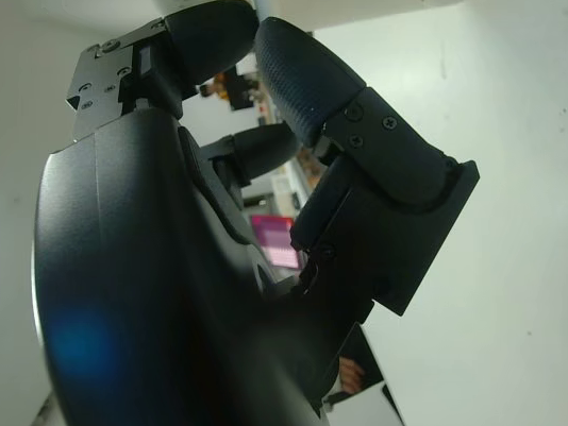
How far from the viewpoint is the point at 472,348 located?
0.907ft

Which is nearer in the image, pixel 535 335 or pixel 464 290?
pixel 535 335

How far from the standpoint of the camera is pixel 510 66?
160 millimetres

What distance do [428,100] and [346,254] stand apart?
215 mm

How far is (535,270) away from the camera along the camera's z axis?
7.27 inches

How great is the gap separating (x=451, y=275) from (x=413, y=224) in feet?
0.786

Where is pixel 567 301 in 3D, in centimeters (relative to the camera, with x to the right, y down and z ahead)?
(14.8, 4.6, 16.8)

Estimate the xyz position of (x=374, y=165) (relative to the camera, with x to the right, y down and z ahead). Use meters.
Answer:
(0.021, -0.011, 0.071)

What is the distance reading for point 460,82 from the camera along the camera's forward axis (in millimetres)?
200

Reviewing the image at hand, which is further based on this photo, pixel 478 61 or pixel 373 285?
pixel 478 61

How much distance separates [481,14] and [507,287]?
169mm

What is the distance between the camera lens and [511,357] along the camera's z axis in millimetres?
229

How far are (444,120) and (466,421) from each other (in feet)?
0.978

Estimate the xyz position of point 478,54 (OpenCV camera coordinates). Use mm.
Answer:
(113, -92, 179)

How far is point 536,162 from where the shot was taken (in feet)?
0.533

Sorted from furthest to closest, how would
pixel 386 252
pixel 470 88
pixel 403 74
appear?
pixel 403 74 → pixel 470 88 → pixel 386 252

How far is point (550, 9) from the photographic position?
12.9cm

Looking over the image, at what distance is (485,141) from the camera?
0.635 ft

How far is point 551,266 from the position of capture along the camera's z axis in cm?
17.2

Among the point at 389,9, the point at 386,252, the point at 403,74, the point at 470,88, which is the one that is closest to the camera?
the point at 386,252

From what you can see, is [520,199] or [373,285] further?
[520,199]

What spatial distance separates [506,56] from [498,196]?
8.1cm

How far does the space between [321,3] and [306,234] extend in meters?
0.114
